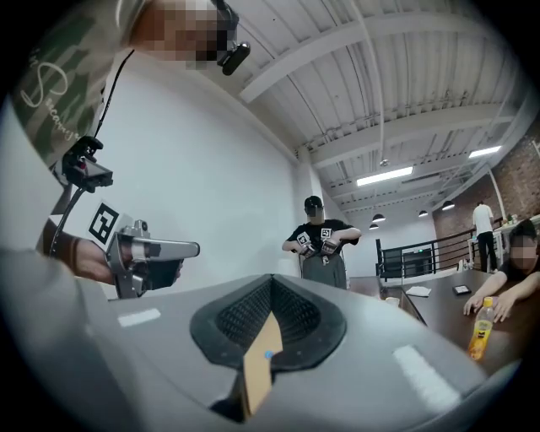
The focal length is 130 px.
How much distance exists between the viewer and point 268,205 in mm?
1345

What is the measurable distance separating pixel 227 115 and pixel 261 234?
1288 millimetres

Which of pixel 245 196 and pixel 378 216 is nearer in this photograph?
pixel 245 196

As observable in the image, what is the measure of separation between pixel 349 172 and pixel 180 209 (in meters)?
3.585

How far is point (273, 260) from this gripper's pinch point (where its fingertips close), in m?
1.198

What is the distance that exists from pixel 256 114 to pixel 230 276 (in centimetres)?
172.8

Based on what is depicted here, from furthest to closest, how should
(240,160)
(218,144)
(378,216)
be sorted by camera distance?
(378,216)
(240,160)
(218,144)

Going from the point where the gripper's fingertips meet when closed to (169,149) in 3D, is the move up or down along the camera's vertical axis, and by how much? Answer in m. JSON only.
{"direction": "up", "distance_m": 0.478}

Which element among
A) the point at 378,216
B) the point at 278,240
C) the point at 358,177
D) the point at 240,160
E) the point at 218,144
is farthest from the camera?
the point at 378,216

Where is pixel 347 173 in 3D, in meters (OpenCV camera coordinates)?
(1.997, -1.087, 2.971)

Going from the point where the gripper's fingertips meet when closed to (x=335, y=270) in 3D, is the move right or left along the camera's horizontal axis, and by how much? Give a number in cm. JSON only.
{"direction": "right", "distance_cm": 45.8}

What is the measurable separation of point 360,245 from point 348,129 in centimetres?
473.5

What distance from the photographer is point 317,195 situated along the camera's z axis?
201.3cm

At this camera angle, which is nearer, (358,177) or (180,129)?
(180,129)

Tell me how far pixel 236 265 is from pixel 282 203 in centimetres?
92.5

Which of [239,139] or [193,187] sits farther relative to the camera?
[239,139]

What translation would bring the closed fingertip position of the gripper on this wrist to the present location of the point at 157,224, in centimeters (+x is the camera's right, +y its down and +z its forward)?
(-61.1, 0.2, 44.8)

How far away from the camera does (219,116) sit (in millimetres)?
1019

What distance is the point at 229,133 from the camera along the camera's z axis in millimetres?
1094

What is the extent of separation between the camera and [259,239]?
1143 millimetres

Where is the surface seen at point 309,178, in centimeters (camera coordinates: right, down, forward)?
(60.0, -57.2, 192.1)

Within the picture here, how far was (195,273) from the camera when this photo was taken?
660 mm

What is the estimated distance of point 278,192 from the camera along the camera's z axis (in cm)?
155.0

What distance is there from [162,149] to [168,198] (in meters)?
0.334

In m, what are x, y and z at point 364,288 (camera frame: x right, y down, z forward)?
(2.437, 1.951, 2.618)

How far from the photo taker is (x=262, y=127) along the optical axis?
1.400m

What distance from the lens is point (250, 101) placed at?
112.2 cm
